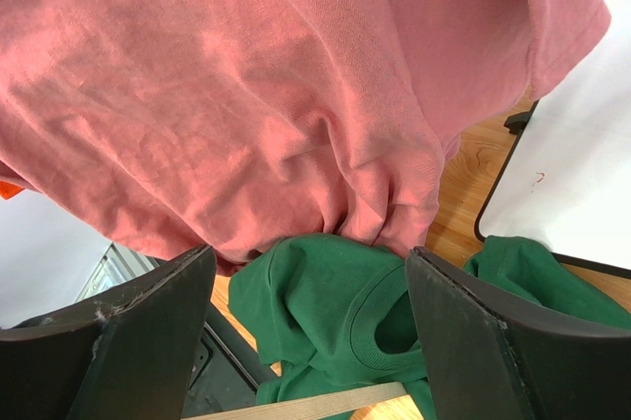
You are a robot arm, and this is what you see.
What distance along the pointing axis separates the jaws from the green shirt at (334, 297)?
Roughly 8.2 centimetres.
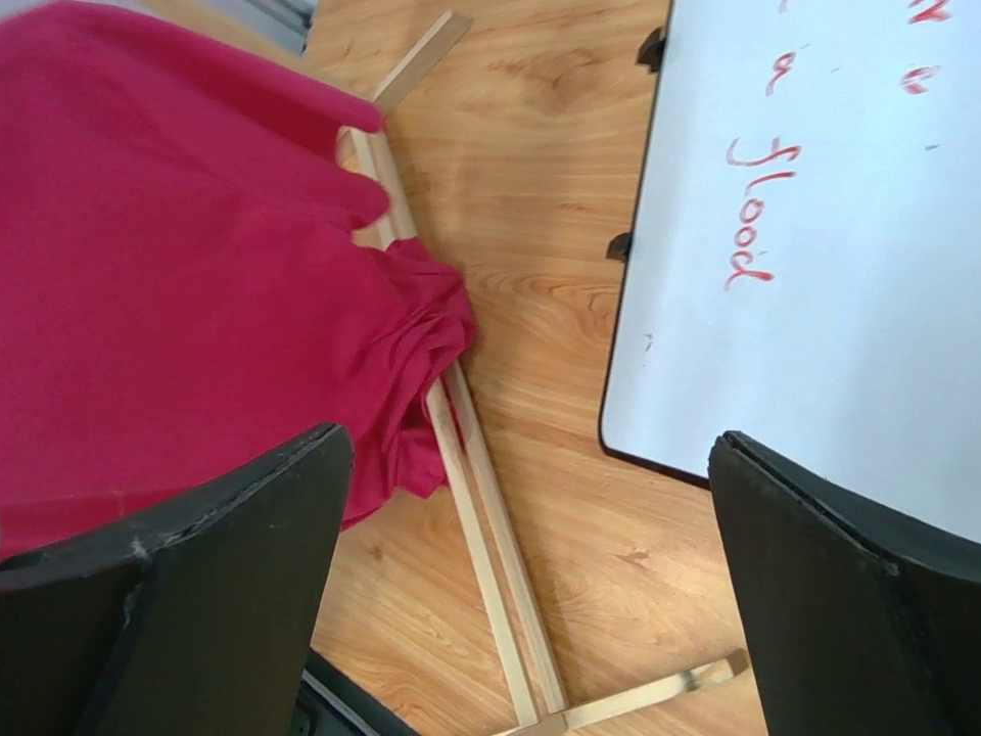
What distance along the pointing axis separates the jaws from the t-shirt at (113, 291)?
Roughly 20.5 centimetres.
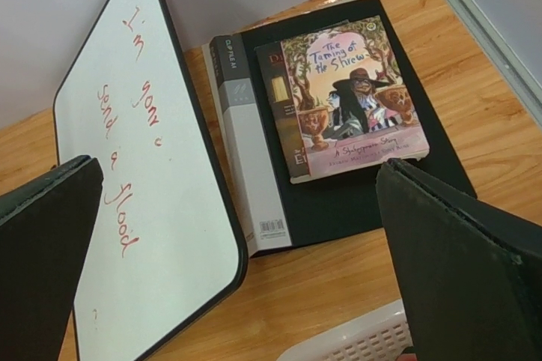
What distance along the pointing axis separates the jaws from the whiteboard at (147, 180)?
Roughly 16.1 centimetres.
